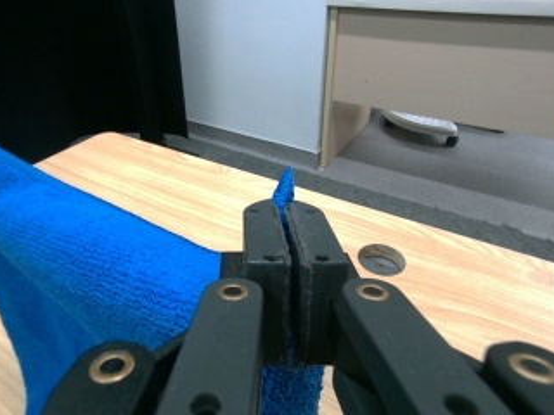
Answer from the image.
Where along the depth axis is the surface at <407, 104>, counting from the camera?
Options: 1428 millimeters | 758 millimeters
1428 millimeters
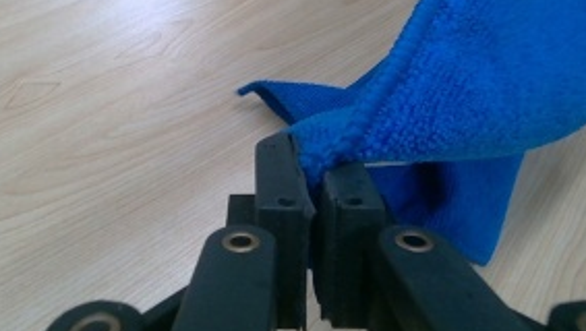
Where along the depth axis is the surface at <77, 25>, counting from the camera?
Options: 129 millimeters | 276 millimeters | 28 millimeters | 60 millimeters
276 millimeters
